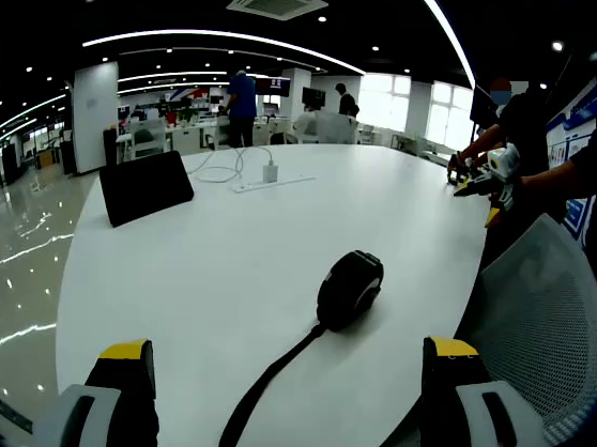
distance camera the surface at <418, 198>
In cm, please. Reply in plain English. The surface at <418, 198> has a depth from the camera of 72.6 cm.
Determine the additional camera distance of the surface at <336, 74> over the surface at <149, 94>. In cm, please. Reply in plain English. Subtracting the depth of the surface at <149, 94> from that of the surface at <336, 74> gives 114.5 cm.
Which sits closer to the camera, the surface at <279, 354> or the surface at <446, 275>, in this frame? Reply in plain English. For the surface at <279, 354> versus the surface at <446, 275>, closer to the camera is the surface at <279, 354>.
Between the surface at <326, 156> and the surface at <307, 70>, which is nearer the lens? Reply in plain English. Comparing the surface at <307, 70> with the surface at <326, 156>, the nearer to the camera is the surface at <326, 156>.
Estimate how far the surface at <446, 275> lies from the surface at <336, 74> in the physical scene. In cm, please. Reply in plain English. The estimated distance from the surface at <446, 275> to the surface at <336, 74> is 720.0 cm.
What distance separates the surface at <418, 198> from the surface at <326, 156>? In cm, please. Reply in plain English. A straight line from the surface at <418, 198> to the surface at <326, 156> would be 56.0 cm long.
